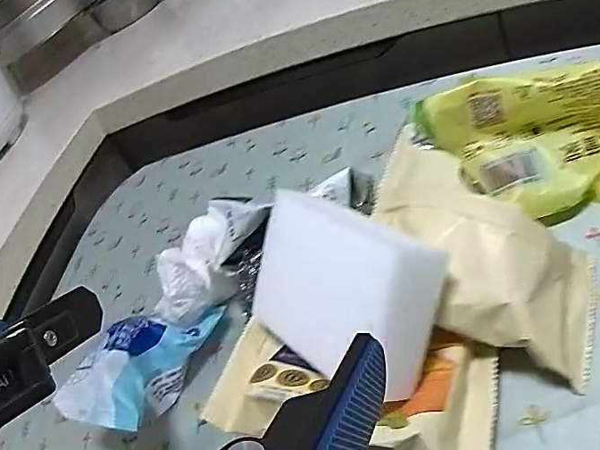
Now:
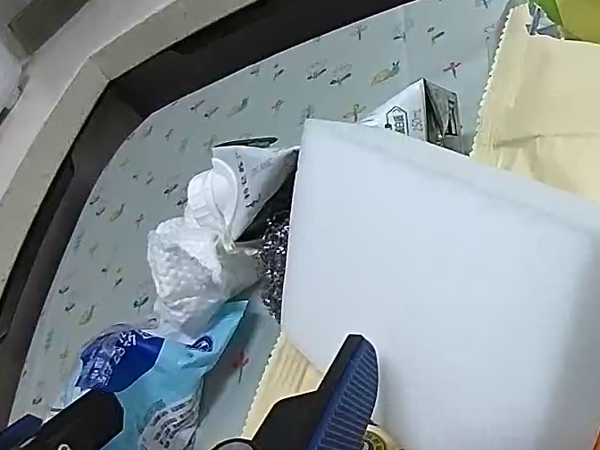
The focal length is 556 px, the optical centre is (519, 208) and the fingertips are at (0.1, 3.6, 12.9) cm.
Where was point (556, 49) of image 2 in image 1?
[422, 155]
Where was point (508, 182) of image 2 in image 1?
[374, 228]
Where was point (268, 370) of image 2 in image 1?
[236, 350]
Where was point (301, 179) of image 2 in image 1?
[272, 228]
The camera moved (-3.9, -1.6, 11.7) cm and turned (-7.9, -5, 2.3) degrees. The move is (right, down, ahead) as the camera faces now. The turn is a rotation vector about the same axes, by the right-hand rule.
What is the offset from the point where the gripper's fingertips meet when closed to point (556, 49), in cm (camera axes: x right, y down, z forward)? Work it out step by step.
Match in image 1: (422, 155)
Lens distortion: small
With the camera's turn undone = (422, 155) rotated by (7.9, 5, -2.3) degrees = (466, 80)
Parallax in x = 466 - 556 = -90 px
Pixels from centre = 466 - 519 = -53 px
Depth = (focal length * move right - pixels from centre * move ahead) / parallax = (556 * (-3.9) - (-53) * 11.7) / (-90) = (-2168.4 - (-620.1)) / (-90) = -1548.3 / (-90) = 17.2 cm
Right of the camera: about 1.2 cm
Down from the camera: about -5.1 cm
From the fingertips = (right, down, depth) - fingertips = (1.2, -5.1, 17.2) - (0.1, 3.6, 12.9) = (1.1, -8.7, 4.3) cm
Would closing now pinch that exact spot? no
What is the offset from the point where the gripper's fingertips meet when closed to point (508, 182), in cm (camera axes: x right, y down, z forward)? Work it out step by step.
Match in image 1: (374, 228)
Lens distortion: too large to triangulate
Estimated depth: about 11.6 cm
Right of the camera = (x - centre x) * depth / focal length = (508 - 519) * 11.6 / 556 = -0.2 cm
Down from the camera = (y - centre y) * depth / focal length = (182 - 208) * 11.6 / 556 = -0.5 cm
From the fingertips = (right, down, depth) - fingertips = (-0.2, -0.5, 11.6) - (0.1, 3.6, 12.9) = (-0.3, -4.1, -1.3) cm
Would closing now pinch that exact spot? no
